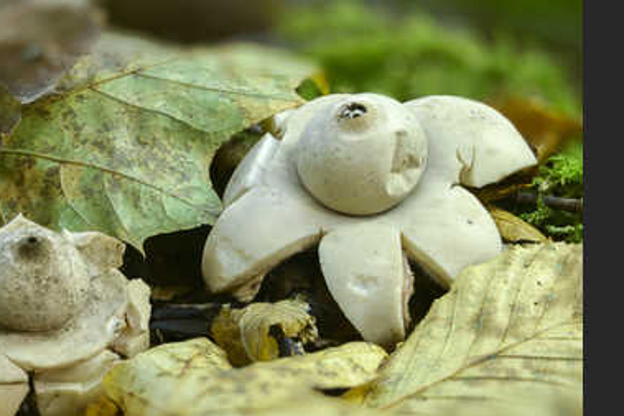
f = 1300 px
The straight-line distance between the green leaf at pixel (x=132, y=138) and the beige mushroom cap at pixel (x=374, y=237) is 2.3 inches.
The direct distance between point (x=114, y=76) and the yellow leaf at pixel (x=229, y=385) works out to 3.9 inches.
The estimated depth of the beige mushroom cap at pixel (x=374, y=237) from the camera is 10.8 inches.
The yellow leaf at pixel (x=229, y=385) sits 8.7 inches from the camera.
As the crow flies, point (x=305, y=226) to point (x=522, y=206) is 2.3 inches.
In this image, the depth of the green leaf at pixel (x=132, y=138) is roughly 11.4 inches.
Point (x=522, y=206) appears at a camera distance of 11.9 inches.
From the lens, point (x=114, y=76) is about 11.5 inches away.
